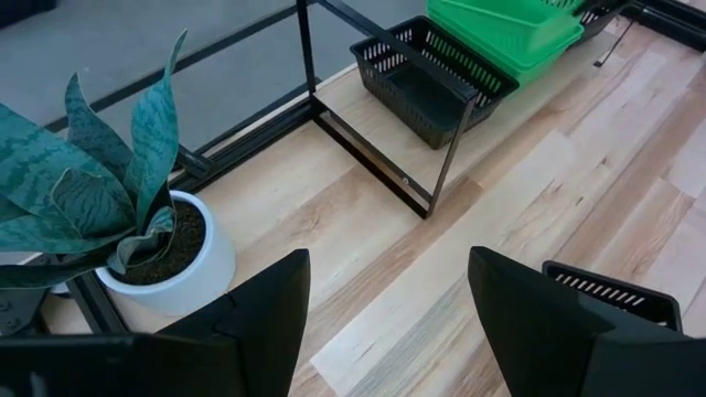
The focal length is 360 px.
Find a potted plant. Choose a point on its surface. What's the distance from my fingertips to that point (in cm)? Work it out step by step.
Where the fingertips would meet: at (389, 264), depth: about 11.0 cm
Potted plant: at (92, 208), depth: about 21.7 cm
Ahead = object depth - fingertip depth = 21.7 - 11.0 = 10.7 cm
Right of the fingertips: about -17.2 cm
Down from the fingertips: about -1.5 cm
Straight-line distance = sqrt(ahead^2 + right^2 + down^2) = sqrt(10.7^2 + (-17.2)^2 + (-1.5)^2) = 20.3 cm
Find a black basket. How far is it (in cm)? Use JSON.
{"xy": [648, 303], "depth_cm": 31.4}
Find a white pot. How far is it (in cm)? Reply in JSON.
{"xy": [178, 296], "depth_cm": 30.0}
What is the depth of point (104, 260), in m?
0.23
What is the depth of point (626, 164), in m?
0.45
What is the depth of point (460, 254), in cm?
38.2
